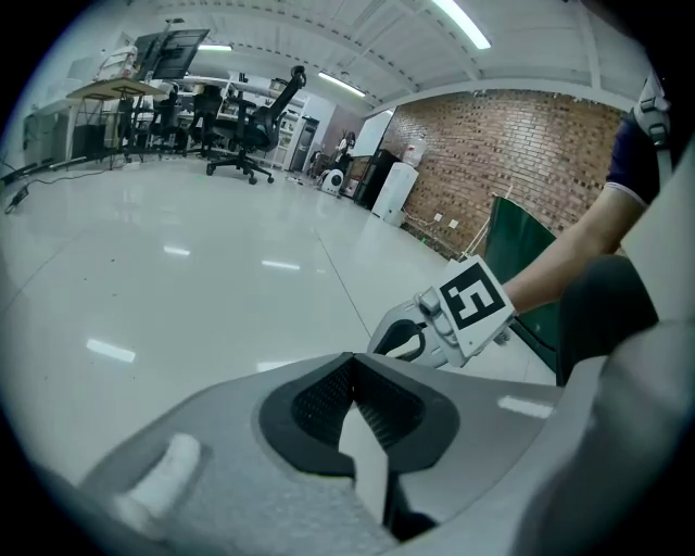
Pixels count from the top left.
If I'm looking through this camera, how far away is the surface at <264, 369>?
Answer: I'd estimate 0.19 meters.
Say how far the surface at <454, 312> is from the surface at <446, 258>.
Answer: They're about 1.89 meters apart.
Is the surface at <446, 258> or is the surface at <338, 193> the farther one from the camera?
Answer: the surface at <338, 193>
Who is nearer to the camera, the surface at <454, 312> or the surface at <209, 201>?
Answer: Going with the surface at <454, 312>.
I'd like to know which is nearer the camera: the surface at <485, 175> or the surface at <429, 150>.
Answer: The surface at <485, 175> sits closer.
